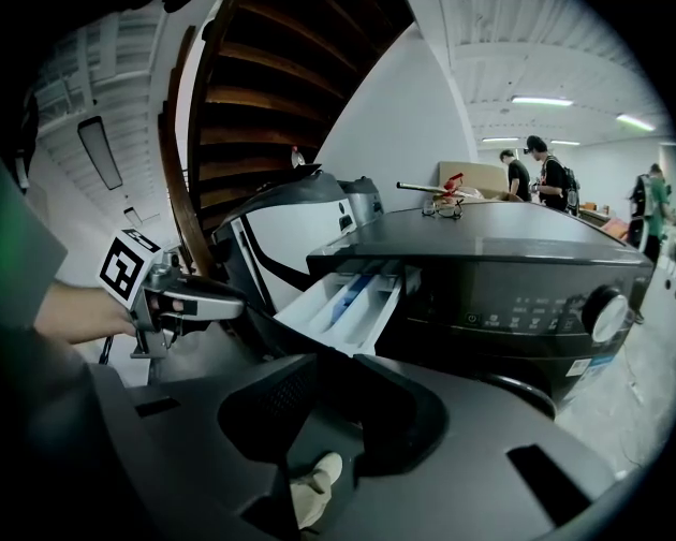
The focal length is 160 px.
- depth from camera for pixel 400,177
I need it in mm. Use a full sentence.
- The range from the camera to pixel 400,177 is 1340 mm.
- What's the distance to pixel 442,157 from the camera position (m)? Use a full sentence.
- The camera sees pixel 442,157 at a depth of 1.084 m.
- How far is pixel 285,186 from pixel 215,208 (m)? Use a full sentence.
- Measured in 3D, the distance from pixel 285,186 to pixel 215,208 is 1.231 m.
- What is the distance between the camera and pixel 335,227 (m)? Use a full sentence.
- The distance between the lens and pixel 335,227 is 0.625 m.
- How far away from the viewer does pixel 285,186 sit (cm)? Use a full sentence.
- Measured from the camera, pixel 285,186 is 52.9 cm away.
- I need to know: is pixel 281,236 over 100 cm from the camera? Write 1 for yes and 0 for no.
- 0
